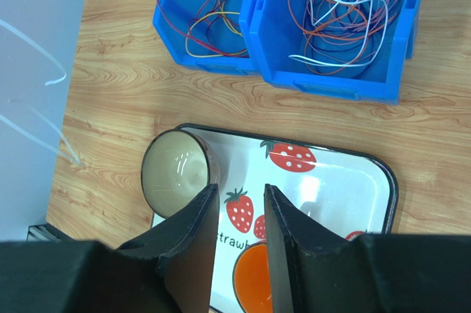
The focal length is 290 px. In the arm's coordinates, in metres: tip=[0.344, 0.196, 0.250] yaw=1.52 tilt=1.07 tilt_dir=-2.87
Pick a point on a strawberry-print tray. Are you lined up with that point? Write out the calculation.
Strawberry-print tray: at (337, 184)
Going straight down, the gripper lands at: (337, 187)
Error right in the image ≈ 0.002 m
Error up in the image ≈ 0.004 m
Image right, in the arm's axes = (cos(yaw), sin(yaw)) = (cos(1.52), sin(1.52)) = (0.051, 0.999)
Image up, in the arm's axes = (-sin(yaw), cos(yaw)) = (-0.999, 0.051)
Move = error right × image right + error up × image up = 0.002 × (0.051, 0.999) + 0.004 × (-0.999, 0.051) = (-0.004, 0.002) m
New position = tip + move = (0.344, 0.196) + (-0.004, 0.002) = (0.340, 0.198) m
Distance to move = √((-0.004)² + 0.002²) = 0.004 m
Lined up (within 0.02 m)? 0.004 < 0.02, so yes
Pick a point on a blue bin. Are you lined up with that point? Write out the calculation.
Blue bin: at (279, 42)
Going straight down, the gripper lands at: (337, 187)
Error right in the image ≈ -0.046 m
Error up in the image ≈ 0.170 m
Image right, in the arm's axes = (cos(yaw), sin(yaw)) = (cos(1.52), sin(1.52)) = (0.051, 0.999)
Image up, in the arm's axes = (-sin(yaw), cos(yaw)) = (-0.999, 0.051)
Move = error right × image right + error up × image up = -0.046 × (0.051, 0.999) + 0.170 × (-0.999, 0.051) = (-0.172, -0.037) m
New position = tip + move = (0.344, 0.196) + (-0.172, -0.037) = (0.172, 0.159) m
Distance to move = √((-0.172)² + (-0.037)²) = 0.176 m
Lined up (within 0.02 m)? 0.176 ≥ 0.02, so no
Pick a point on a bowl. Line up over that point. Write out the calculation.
Bowl: at (179, 164)
Going straight down, the gripper lands at: (337, 187)
Error right in the image ≈ -0.240 m
Error up in the image ≈ 0.037 m
Image right, in the arm's axes = (cos(yaw), sin(yaw)) = (cos(1.52), sin(1.52)) = (0.051, 0.999)
Image up, in the arm's axes = (-sin(yaw), cos(yaw)) = (-0.999, 0.051)
Move = error right × image right + error up × image up = -0.240 × (0.051, 0.999) + 0.037 × (-0.999, 0.051) = (-0.049, -0.238) m
New position = tip + move = (0.344, 0.196) + (-0.049, -0.238) = (0.295, -0.042) m
Distance to move = √((-0.049)² + (-0.238)²) = 0.243 m
Lined up before the move (within 0.02 m)? 0.243 ≥ 0.02, so no
